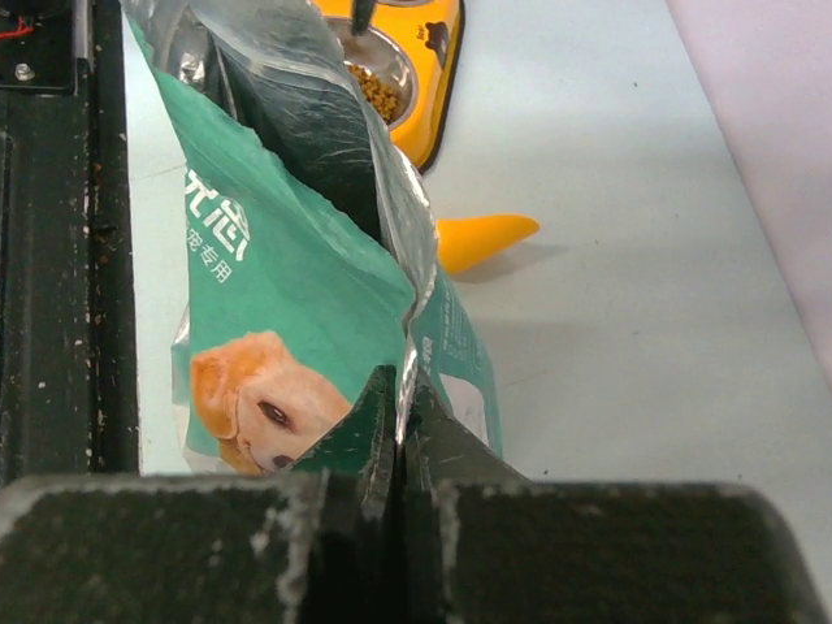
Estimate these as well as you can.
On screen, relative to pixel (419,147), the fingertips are lower.
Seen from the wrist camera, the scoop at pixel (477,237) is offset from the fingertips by 6.5 centimetres right.
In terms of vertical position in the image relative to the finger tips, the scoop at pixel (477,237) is further up.
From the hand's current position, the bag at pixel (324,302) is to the left.
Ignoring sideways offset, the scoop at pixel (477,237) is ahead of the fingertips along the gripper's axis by 28.4 centimetres.
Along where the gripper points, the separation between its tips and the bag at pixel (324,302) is 2.0 centimetres.
